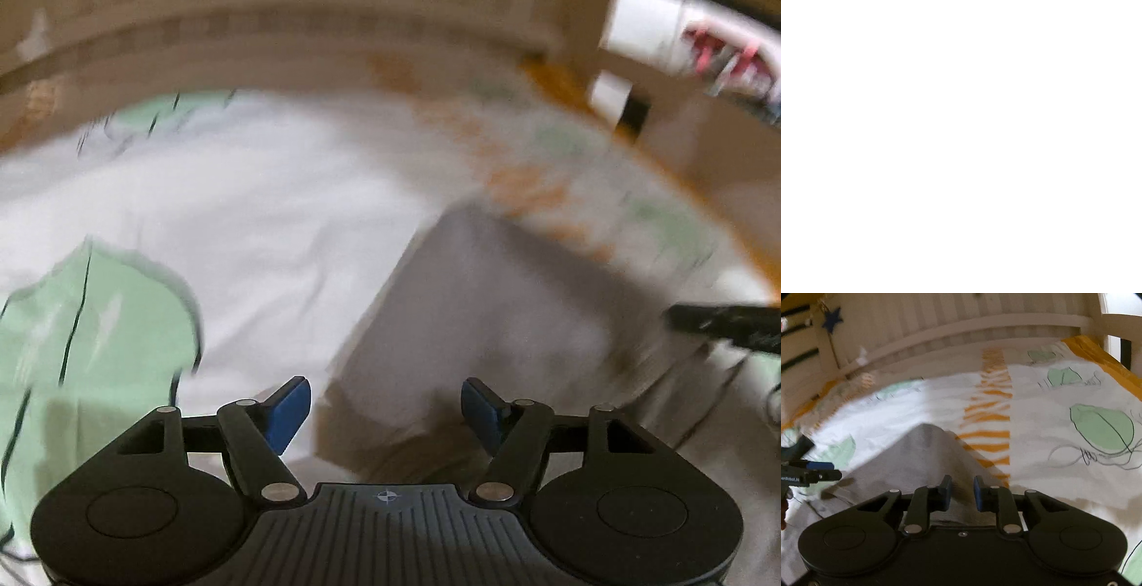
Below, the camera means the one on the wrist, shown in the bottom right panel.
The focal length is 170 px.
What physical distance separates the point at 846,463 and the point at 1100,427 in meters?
0.524

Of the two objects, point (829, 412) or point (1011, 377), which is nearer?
point (1011, 377)

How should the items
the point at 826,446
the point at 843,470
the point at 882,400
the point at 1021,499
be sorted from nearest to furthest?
1. the point at 1021,499
2. the point at 843,470
3. the point at 826,446
4. the point at 882,400

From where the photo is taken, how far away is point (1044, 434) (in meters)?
0.242

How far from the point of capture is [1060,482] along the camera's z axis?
0.554ft

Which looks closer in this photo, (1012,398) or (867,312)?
(1012,398)

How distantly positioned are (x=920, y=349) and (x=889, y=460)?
34.23 inches

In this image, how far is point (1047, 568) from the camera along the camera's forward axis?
35mm

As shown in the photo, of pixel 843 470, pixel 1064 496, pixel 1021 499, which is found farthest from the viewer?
pixel 843 470

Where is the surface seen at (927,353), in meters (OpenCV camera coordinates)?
(-0.209, -0.514, 0.881)

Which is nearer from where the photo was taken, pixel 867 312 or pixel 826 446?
pixel 826 446

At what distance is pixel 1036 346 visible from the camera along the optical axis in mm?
670

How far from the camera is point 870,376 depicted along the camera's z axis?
3.078 feet

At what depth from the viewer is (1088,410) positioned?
25.4cm

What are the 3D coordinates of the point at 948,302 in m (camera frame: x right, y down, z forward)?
(-0.084, -0.763, 0.695)

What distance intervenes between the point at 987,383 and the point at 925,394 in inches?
7.33

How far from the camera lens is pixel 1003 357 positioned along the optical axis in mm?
652

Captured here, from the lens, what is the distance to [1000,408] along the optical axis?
1.081ft

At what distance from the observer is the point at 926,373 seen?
716 millimetres

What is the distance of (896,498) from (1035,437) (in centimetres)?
22.0

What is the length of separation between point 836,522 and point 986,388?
1.421 ft

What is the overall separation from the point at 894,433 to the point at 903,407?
0.124m

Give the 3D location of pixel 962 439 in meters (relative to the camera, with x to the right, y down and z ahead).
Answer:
(-0.002, -0.004, 0.290)
